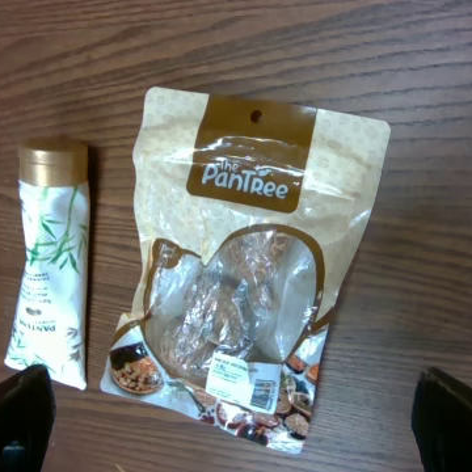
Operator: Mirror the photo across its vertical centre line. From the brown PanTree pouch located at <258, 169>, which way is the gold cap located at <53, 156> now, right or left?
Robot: Right
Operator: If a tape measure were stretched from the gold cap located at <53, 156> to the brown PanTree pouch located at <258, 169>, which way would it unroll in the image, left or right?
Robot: Right
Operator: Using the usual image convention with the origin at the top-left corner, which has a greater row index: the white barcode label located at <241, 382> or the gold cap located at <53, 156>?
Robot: The white barcode label
